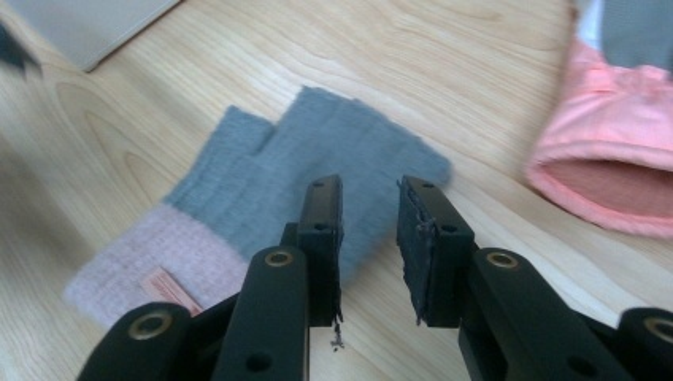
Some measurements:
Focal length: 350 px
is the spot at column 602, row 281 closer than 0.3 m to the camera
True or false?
true
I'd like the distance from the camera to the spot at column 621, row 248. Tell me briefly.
The spot at column 621, row 248 sits about 0.160 m away.
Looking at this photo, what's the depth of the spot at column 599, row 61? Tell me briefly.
The depth is 0.167 m.
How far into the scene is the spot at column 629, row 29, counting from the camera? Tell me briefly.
0.170 m, roughly.
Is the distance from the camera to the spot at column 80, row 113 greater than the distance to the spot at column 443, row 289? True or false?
true
